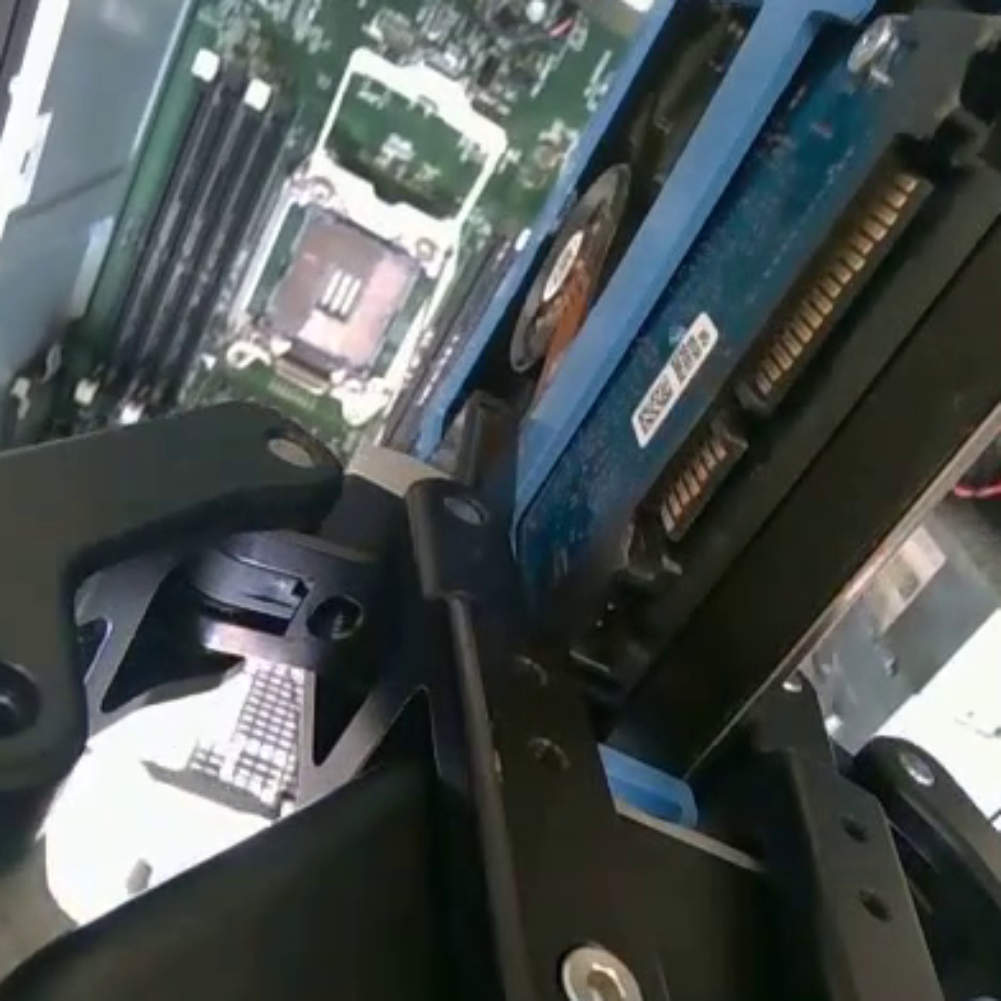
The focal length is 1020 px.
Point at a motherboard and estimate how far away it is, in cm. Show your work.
Position in the image: (379, 95)
Endpoints: (150, 137), (484, 265)
Span in the image = sqrt((484 - 150)**2 + (265 - 137)**2) = 358 px
Real span ~ 14.3 cm
Depth = focal length * real span / span in the image = 1020 * 14.3 / 358 = 40.7 cm
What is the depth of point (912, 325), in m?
0.09
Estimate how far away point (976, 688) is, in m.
0.36
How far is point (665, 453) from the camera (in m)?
0.10
